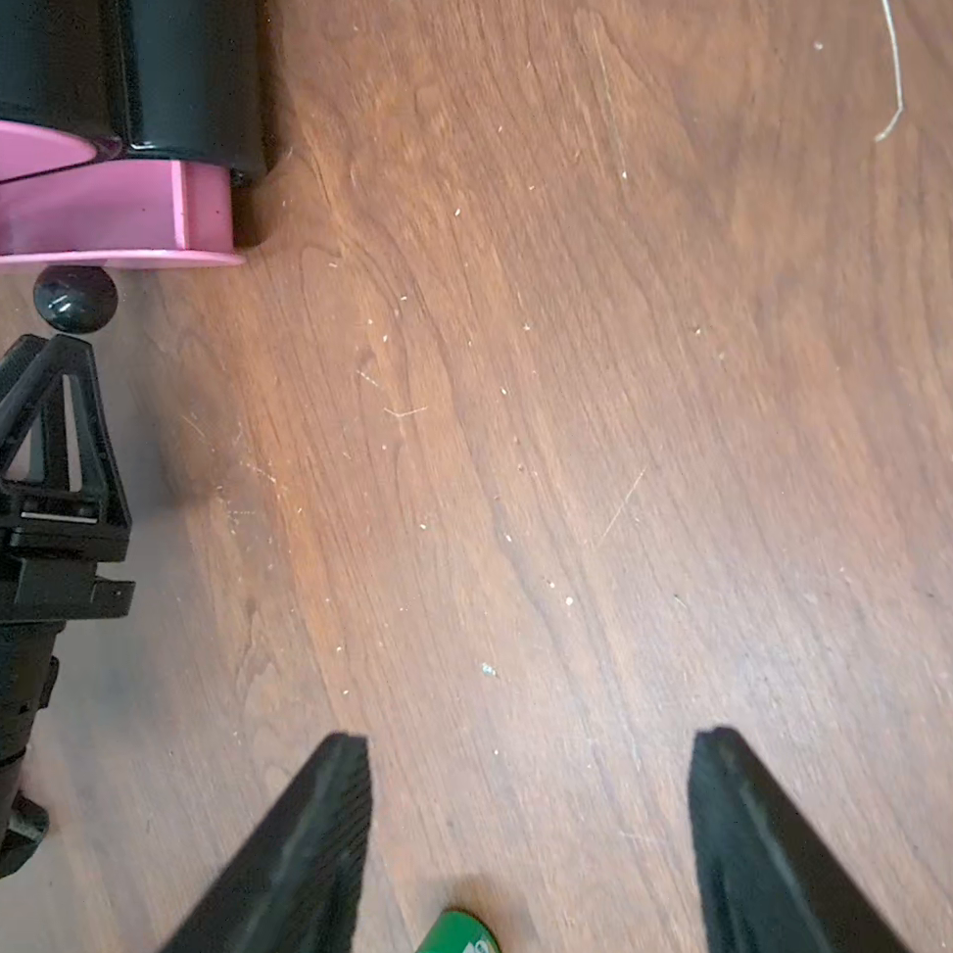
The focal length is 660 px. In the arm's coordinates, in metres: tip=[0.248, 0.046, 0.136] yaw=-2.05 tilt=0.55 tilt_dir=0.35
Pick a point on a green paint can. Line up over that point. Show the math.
Green paint can: at (458, 948)
Going straight down, the gripper lands at: (708, 534)
Error right in the image ≈ -0.089 m
Error up in the image ≈ -0.163 m
Image right, in the arm's axes = (cos(yaw), sin(yaw)) = (cos(-2.05), sin(-2.05)) = (-0.461, -0.887)
Image up, in the arm's axes = (-sin(yaw), cos(yaw)) = (0.887, -0.461)
Move = error right × image right + error up × image up = -0.089 × (-0.461, -0.887) + (-0.163) × (0.887, -0.461) = (-0.104, 0.154) m
Goal = tip + move = (0.248, 0.046) + (-0.104, 0.154) = (0.144, 0.200) m
Distance to move = √((-0.104)² + 0.154²) = 0.186 m
Lined up before moving (within 0.02 m)? 0.186 ≥ 0.02, so no
